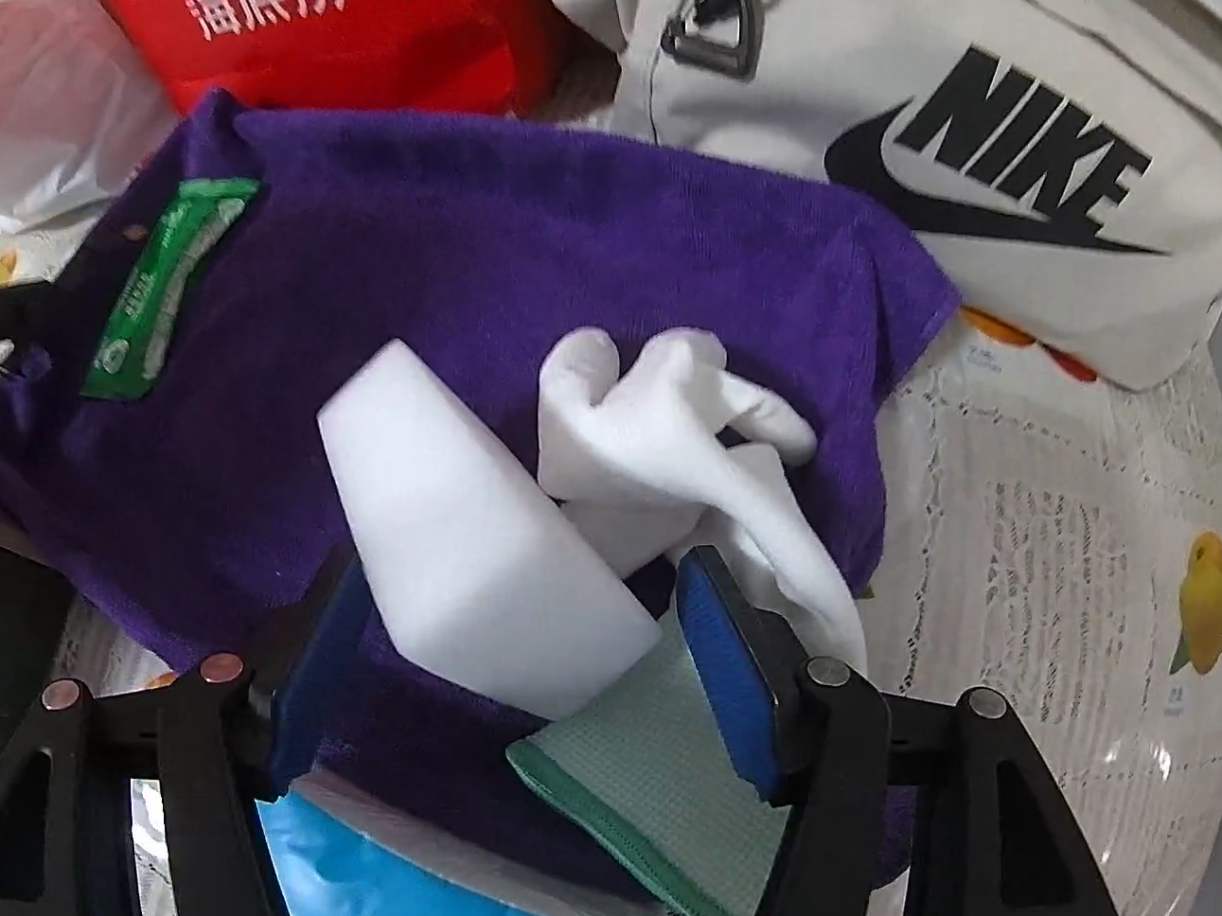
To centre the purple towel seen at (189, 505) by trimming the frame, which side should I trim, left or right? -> Right.
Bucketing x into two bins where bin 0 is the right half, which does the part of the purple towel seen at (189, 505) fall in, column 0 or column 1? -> Column 1.
